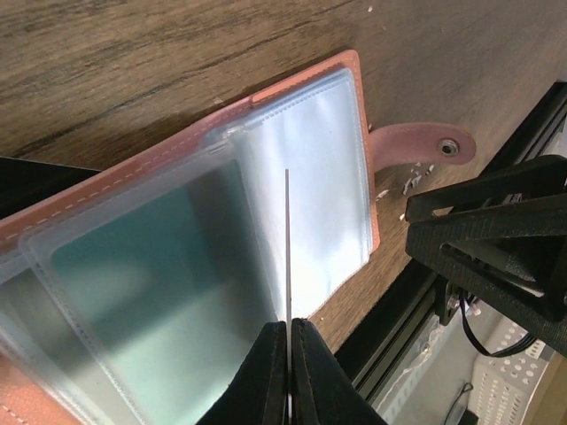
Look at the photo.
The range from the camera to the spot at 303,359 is 3 in.
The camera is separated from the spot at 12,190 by 3 in.
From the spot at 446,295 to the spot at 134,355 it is 11 in.
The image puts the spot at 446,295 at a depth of 12 in.
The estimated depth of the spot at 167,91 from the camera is 4 in.
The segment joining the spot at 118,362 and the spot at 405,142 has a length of 6 in.
